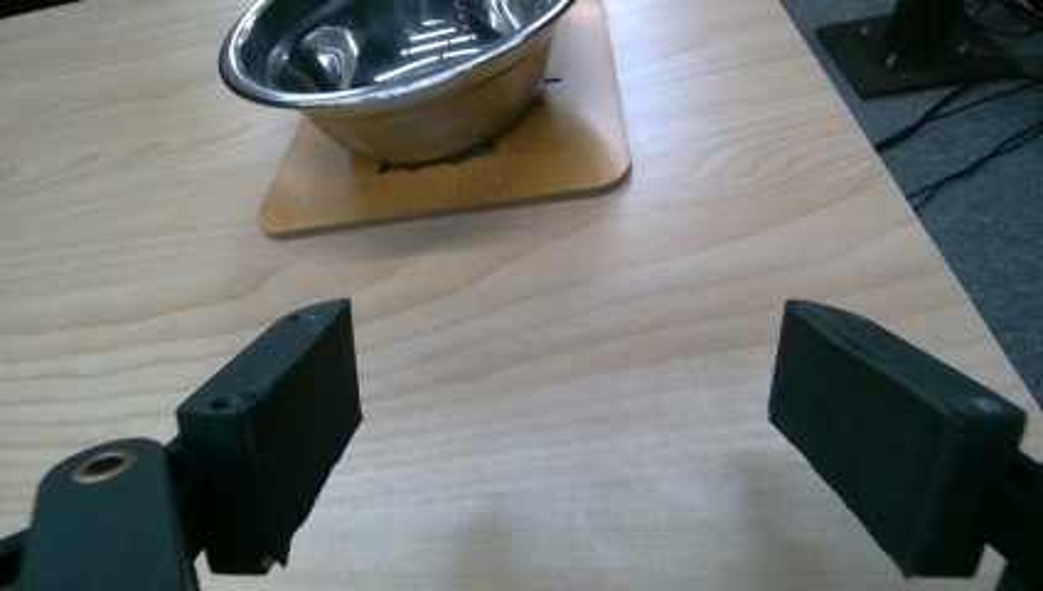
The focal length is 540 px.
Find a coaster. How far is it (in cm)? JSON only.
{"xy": [559, 156], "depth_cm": 18.8}
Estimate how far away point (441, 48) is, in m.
0.237
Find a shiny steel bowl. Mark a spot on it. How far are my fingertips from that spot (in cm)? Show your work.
Where the fingertips would meet: at (562, 326), depth ~ 11.2 cm
Shiny steel bowl: at (375, 50), depth ~ 23.4 cm
Ahead = object depth - fingertip depth = 23.4 - 11.2 = 12.2 cm
Right of the fingertips ~ -7.3 cm
Down from the fingertips ~ -11.4 cm
Distance = sqrt(ahead**2 + right**2 + down**2) = sqrt(12.2**2 + (-7.3)**2 + (-11.4)**2) = 18.2 cm
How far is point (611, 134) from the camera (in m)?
0.189
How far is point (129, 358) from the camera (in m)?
0.176
